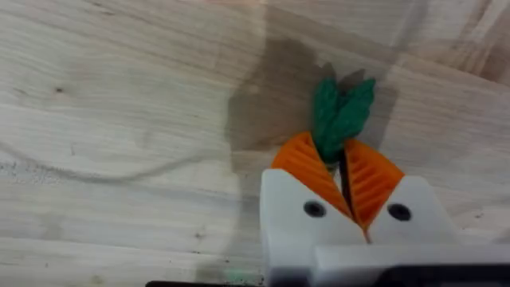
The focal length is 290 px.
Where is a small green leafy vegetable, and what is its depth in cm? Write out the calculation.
Pixel: (339, 115)
Edge pixels: (313, 120), (365, 121)
Size in pixels = sqrt((365 - 313)**2 + (121 - 120)**2) = 52 px
True size ~ 3.2 cm
Depth = focal length * true size / size in pixels = 290 * 3.2 / 52 = 17.8 cm
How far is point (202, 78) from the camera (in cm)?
17.1
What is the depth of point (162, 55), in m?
0.161
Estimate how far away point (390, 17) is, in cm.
16.1
